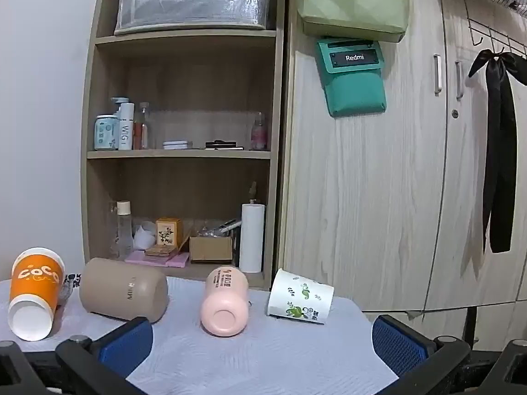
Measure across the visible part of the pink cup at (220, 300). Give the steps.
True span ~ 5.6 cm
Edge pixels: (203, 299), (249, 303)
Span in pixels = sqrt((249 - 203)**2 + (303 - 299)**2) = 46 px
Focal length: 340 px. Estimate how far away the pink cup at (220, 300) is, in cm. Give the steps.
Distance = focal length * true span / span in pixels = 340 * 5.6 / 46 = 41.4 cm
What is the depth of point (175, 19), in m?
0.673
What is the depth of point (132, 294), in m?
0.393
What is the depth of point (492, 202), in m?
0.653
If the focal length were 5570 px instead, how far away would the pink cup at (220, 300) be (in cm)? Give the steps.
Distance = focal length * true span / span in pixels = 5570 * 5.6 / 46 = 678.1 cm
